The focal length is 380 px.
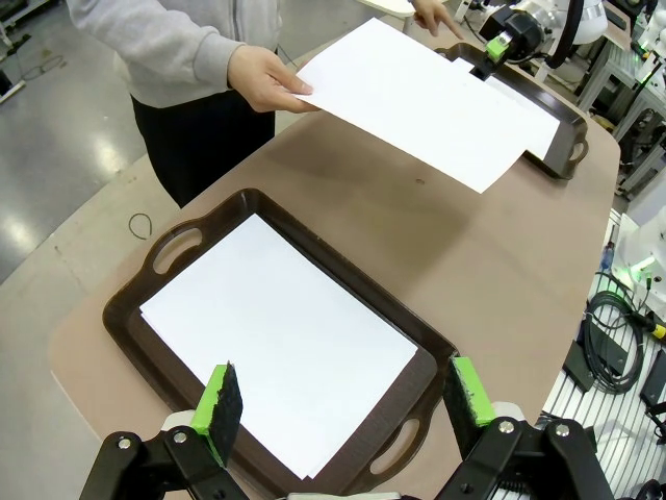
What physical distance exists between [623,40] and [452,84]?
2068 millimetres

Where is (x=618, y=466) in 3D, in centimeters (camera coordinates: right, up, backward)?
(60.4, -44.5, -52.5)

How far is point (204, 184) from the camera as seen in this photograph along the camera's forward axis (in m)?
0.882

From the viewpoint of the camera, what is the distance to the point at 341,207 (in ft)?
1.854

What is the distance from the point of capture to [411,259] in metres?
0.537

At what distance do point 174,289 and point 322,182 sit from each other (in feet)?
0.903

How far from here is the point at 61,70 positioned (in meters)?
1.955

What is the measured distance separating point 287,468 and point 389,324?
0.730ft

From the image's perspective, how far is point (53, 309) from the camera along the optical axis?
1.261m

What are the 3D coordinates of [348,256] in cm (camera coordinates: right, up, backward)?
(2.4, -0.4, -52.8)

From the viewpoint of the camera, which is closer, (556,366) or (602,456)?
(556,366)

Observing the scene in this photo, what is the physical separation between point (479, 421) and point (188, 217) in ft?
1.683

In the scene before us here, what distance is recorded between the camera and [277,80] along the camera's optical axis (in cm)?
43.4

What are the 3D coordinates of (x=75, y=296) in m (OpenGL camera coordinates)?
(-1.059, -0.175, -1.302)

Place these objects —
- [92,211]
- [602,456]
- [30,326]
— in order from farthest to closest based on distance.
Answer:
[92,211]
[30,326]
[602,456]

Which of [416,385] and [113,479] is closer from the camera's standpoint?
[113,479]

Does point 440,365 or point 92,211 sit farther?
point 92,211

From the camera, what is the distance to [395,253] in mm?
539

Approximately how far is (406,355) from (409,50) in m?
0.435

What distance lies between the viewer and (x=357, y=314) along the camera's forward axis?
484 millimetres

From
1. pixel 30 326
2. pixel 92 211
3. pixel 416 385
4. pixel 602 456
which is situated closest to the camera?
pixel 416 385

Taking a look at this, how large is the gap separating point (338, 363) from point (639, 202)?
2178 millimetres

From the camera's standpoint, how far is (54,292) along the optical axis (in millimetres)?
1294
